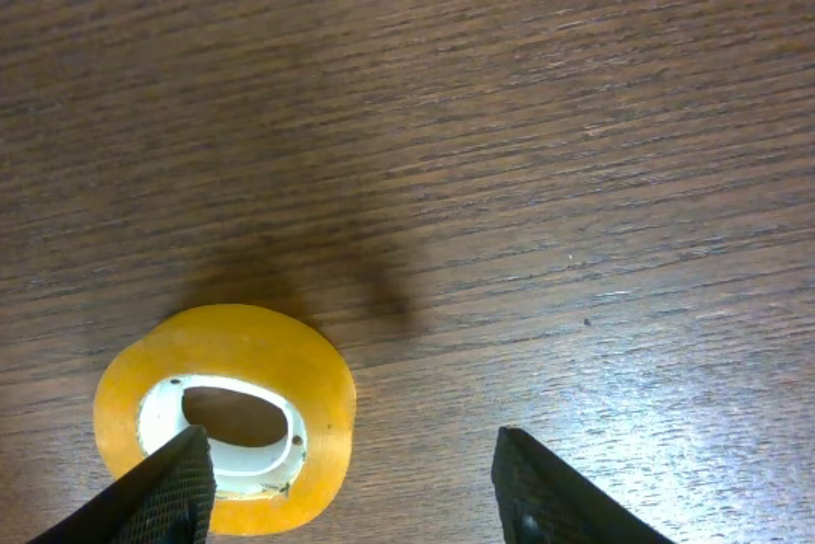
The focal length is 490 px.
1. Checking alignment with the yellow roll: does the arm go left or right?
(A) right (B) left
B
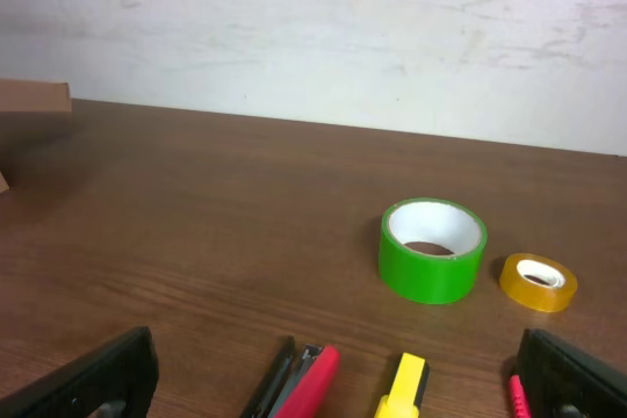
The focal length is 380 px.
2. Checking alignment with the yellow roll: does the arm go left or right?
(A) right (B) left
A
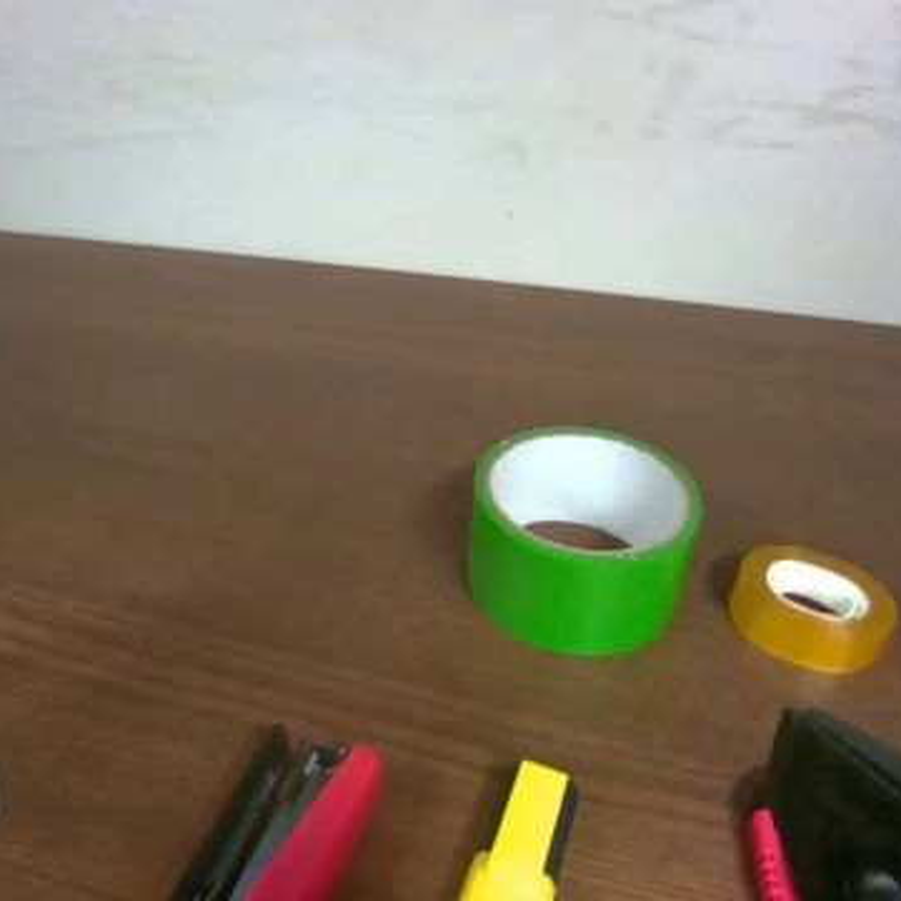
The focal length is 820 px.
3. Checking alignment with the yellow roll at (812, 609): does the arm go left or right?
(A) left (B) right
B
